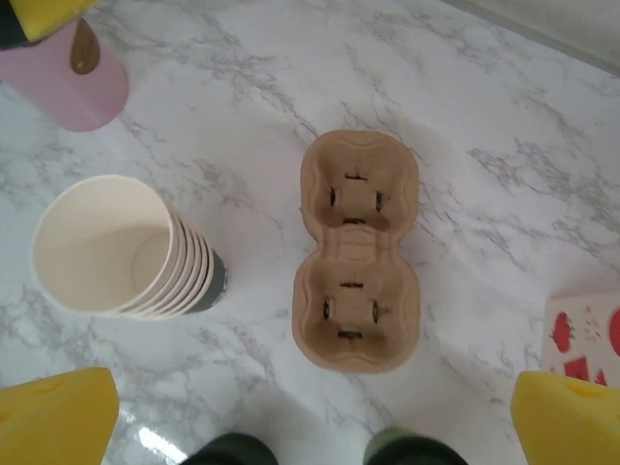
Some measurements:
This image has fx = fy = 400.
how far away is the brown two-cup carrier seen at <356, 251> from the camera in this shot
35.1 centimetres

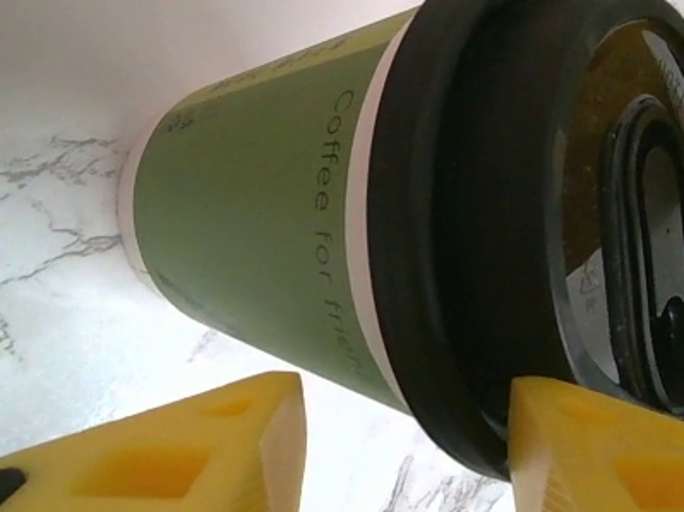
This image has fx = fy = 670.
how far away is the cup seen at <270, 202> from the camera in this shot
10.8 centimetres

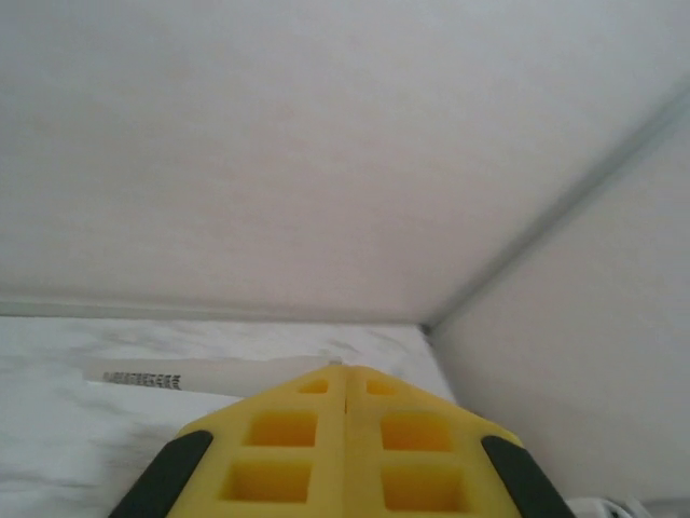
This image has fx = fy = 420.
how far away is pixel <454, 151> from the camera in this shot
63.5 centimetres

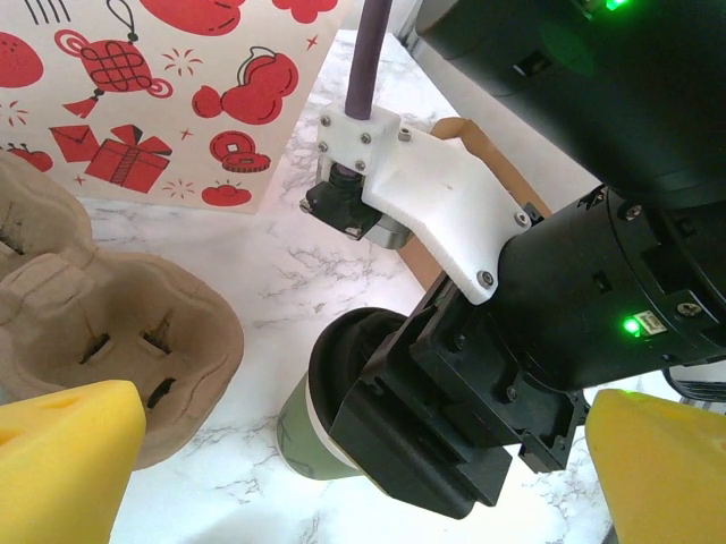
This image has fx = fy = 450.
how far away is the carrier seen at <115, 329> from the camera in this shot
27.1 centimetres

